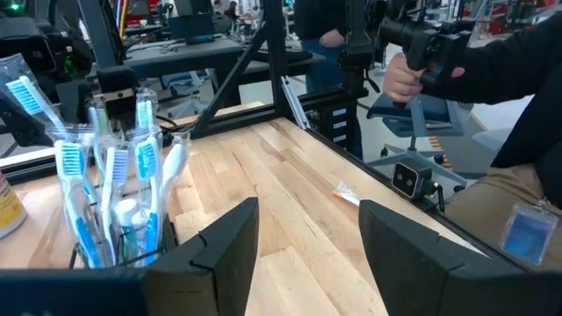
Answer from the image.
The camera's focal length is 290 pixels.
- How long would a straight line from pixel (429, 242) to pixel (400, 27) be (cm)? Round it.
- Estimated: 42 centimetres.
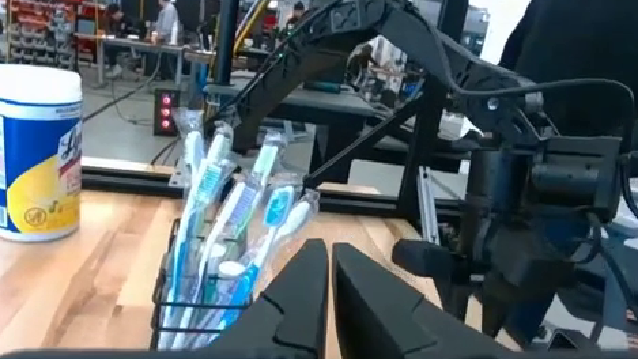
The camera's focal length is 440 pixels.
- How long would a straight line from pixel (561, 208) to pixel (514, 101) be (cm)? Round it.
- Estimated: 12 centimetres.
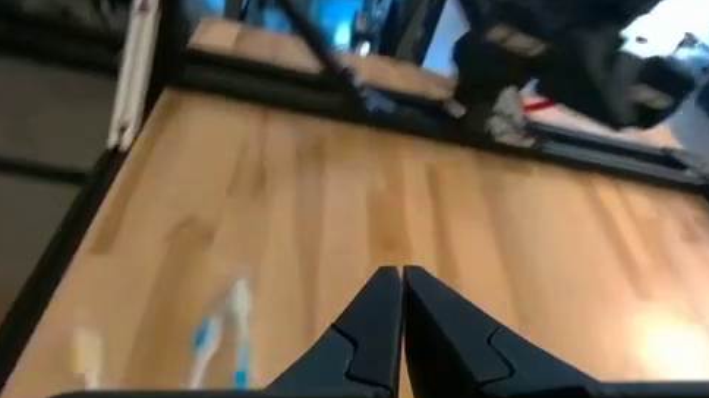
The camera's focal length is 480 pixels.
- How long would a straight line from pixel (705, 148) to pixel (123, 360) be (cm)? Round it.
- Estimated: 321 centimetres.
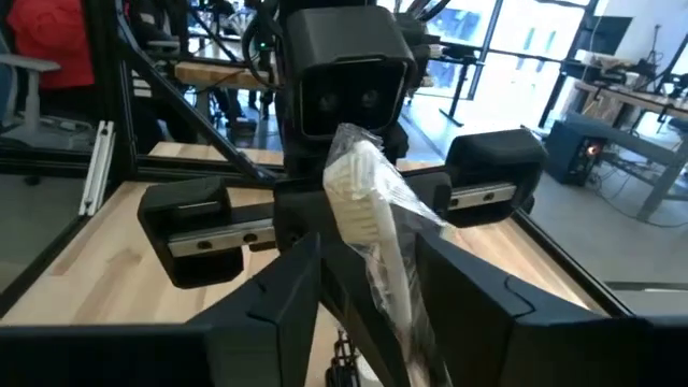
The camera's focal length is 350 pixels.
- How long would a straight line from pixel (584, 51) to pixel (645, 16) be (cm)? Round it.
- Estimated: 60 centimetres.
